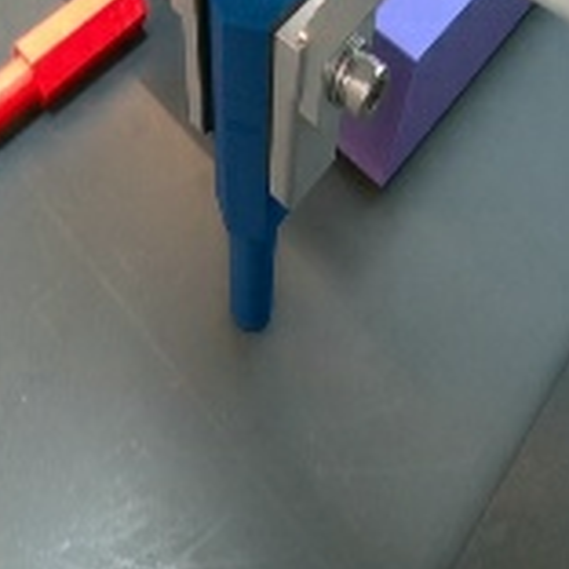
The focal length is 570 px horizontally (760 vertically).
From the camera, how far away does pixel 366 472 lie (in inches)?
7.29

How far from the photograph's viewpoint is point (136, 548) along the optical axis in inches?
6.65

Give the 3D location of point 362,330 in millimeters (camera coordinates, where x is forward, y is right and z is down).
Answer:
(204, 27, 12)

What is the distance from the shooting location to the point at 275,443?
186mm

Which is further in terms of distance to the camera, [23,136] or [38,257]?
[23,136]

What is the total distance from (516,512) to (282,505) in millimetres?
66

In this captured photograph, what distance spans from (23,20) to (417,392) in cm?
21.0

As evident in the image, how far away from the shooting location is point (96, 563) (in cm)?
16.6

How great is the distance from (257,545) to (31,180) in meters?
0.135

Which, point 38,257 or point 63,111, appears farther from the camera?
point 63,111

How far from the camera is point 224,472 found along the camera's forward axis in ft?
0.592

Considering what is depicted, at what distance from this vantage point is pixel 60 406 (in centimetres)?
18.3

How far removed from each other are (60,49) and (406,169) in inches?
5.69

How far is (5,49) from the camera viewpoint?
0.792 ft

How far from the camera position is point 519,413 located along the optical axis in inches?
7.79

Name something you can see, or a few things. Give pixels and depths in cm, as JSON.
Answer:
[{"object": "red-and-orange peg", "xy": [41, 74], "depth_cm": 21.6}, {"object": "grey floor", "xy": [169, 519], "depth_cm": 17.3}, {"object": "lavender-purple block", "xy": [428, 45], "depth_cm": 18.3}]

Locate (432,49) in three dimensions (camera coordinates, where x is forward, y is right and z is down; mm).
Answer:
(186, 47, -57)

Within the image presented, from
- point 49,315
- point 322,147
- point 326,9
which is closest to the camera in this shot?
point 326,9
